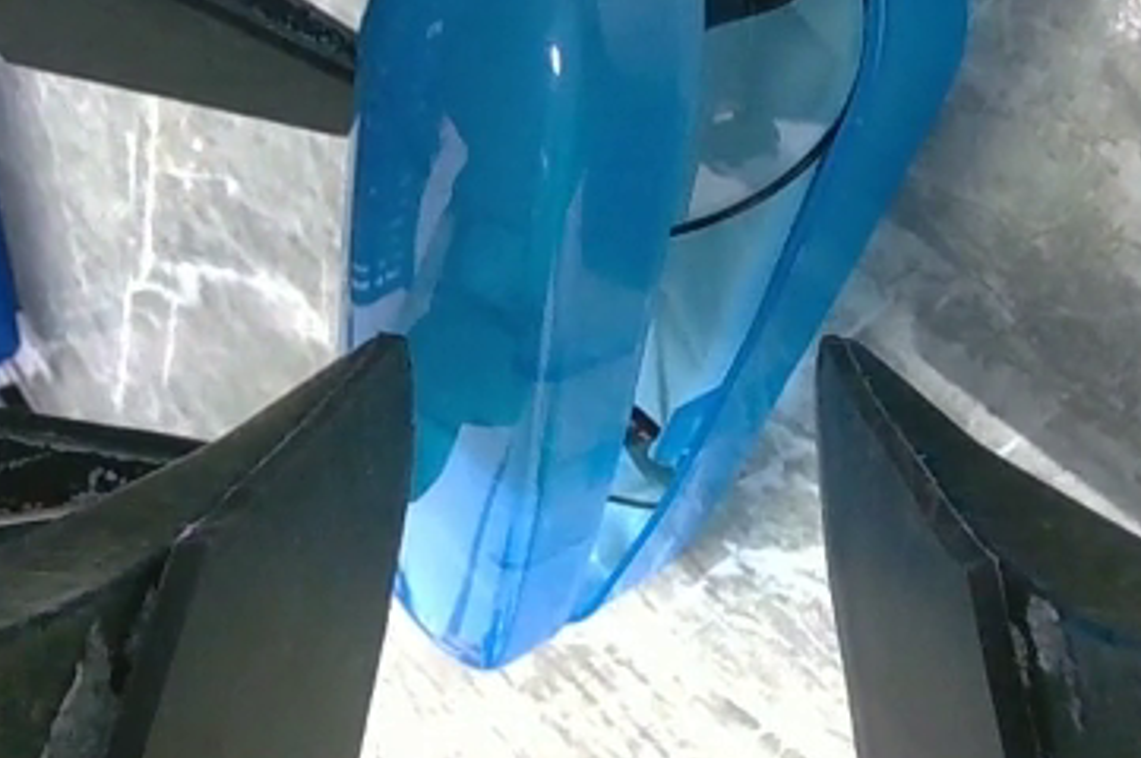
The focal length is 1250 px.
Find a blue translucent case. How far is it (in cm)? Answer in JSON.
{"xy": [621, 200], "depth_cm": 11.9}
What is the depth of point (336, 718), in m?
0.111
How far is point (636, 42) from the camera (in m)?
0.111
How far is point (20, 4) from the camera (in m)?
0.157
